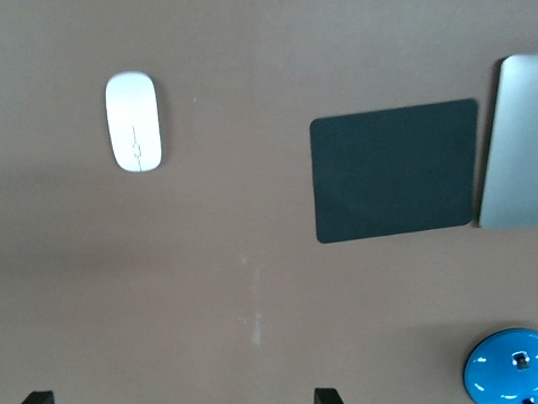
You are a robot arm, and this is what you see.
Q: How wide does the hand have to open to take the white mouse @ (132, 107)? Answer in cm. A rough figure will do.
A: 6 centimeters or so.
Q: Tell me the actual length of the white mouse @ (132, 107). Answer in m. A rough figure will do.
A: 0.11 meters.
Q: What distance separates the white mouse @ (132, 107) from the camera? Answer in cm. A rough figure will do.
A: 50 centimeters, roughly.
